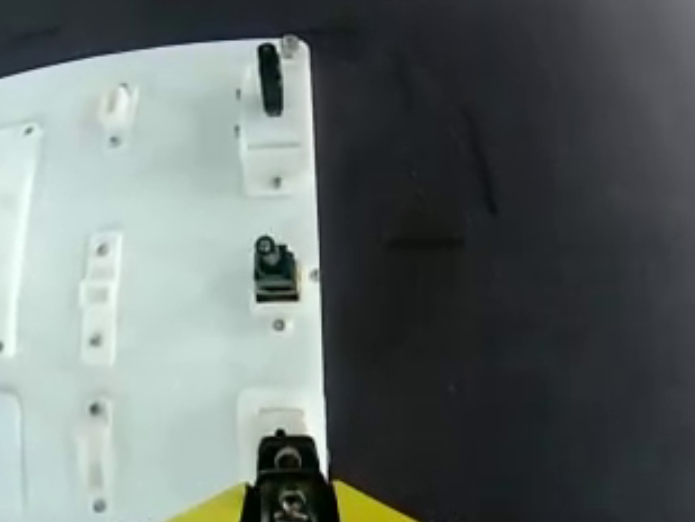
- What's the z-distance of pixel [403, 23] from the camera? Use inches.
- About 9.9in.
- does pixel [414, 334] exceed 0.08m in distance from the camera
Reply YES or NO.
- YES
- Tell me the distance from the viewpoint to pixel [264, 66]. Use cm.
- Pixel [264, 66] sits about 16.9cm away.
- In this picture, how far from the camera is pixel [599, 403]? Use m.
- Estimated at 0.202m.
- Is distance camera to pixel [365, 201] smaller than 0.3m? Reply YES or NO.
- YES
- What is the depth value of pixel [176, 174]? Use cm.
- The camera is 20.4cm from pixel [176, 174].
